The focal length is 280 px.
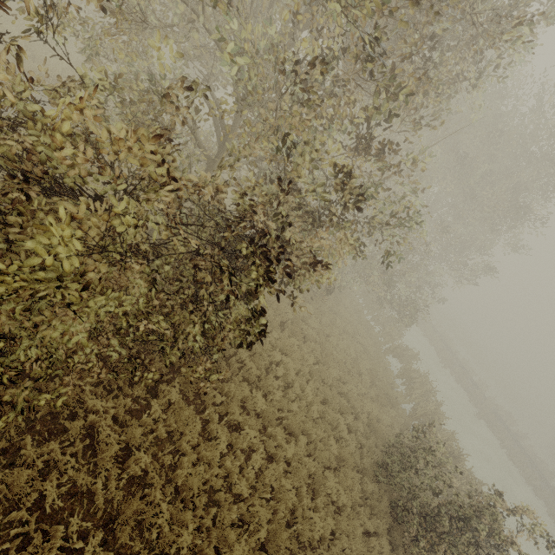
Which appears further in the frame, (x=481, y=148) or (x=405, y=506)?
(x=481, y=148)

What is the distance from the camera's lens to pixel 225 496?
6520 millimetres

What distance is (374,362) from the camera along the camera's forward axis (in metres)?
16.4

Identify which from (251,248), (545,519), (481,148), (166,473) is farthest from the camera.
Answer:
(545,519)

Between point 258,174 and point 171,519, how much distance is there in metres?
9.51

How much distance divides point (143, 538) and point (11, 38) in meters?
7.39

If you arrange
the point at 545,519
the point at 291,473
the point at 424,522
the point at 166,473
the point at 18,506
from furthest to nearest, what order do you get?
the point at 545,519, the point at 424,522, the point at 291,473, the point at 166,473, the point at 18,506

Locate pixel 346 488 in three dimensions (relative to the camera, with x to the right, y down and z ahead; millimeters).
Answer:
(2228, 6825, 8969)

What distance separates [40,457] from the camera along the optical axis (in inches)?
189

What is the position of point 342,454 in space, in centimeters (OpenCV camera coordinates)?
(227, 623, 975)

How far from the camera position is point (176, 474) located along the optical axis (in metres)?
6.09

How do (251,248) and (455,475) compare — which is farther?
(455,475)

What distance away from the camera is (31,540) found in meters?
4.29

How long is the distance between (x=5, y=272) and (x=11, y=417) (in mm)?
3392

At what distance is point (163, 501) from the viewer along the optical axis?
573 centimetres

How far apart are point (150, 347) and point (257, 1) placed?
9374 mm

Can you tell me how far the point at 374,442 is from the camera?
1191 cm

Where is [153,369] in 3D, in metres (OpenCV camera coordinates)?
(-2.70, 2.00, 6.02)

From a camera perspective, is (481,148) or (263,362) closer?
(263,362)

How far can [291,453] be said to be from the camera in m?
8.53

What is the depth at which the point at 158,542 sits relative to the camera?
5.32 m
